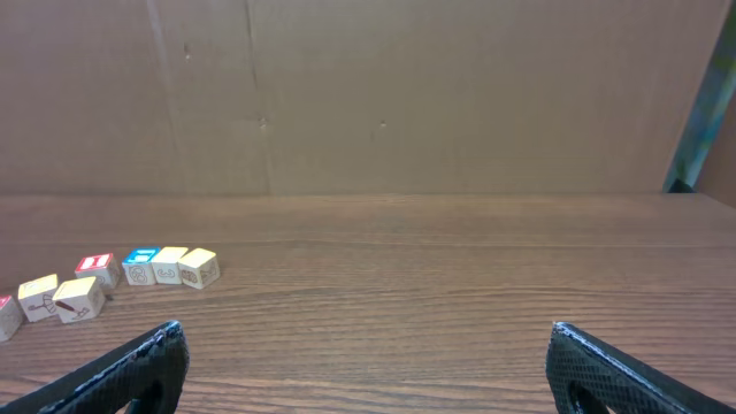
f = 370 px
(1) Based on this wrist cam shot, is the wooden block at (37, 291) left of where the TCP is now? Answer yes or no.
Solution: yes
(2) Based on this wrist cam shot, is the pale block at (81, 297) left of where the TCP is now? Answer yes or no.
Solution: yes
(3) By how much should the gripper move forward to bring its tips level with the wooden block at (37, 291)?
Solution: approx. 21.7 cm
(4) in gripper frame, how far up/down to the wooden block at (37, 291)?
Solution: down 15.4 cm
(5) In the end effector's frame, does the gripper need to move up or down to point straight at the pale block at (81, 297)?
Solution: down
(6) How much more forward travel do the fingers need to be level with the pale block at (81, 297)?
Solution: approx. 21.3 cm
